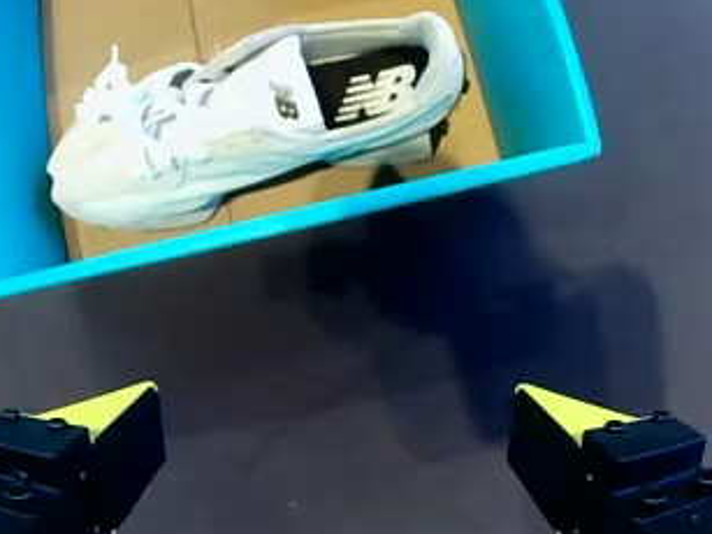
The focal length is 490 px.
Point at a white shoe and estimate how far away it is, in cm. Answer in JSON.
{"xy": [260, 121], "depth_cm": 25.2}
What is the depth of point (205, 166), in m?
0.27
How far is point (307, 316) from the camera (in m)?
0.36
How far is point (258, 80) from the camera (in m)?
0.25
